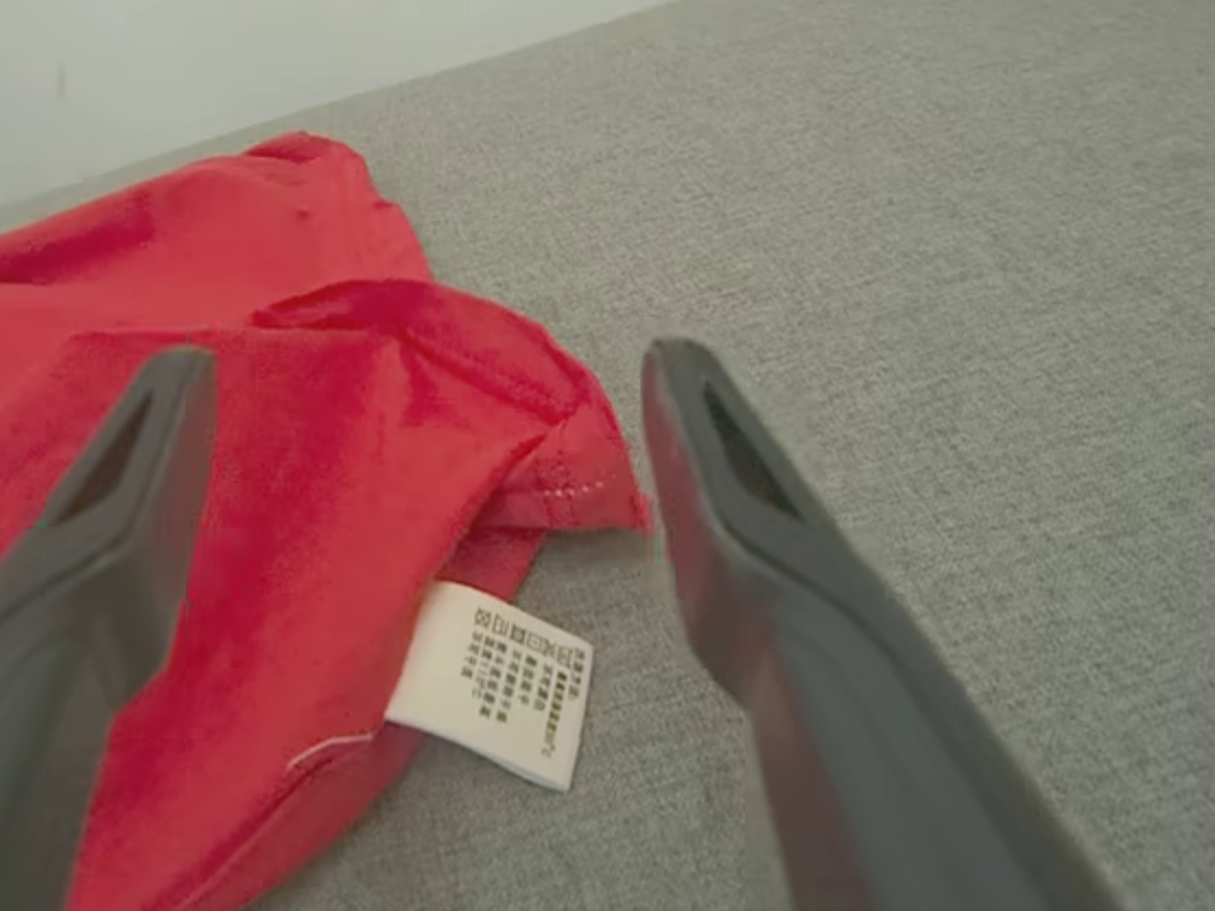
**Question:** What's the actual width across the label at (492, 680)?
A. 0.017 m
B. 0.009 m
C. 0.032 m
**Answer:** C.

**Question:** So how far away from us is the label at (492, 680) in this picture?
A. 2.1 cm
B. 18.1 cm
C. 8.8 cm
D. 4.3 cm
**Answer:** B.

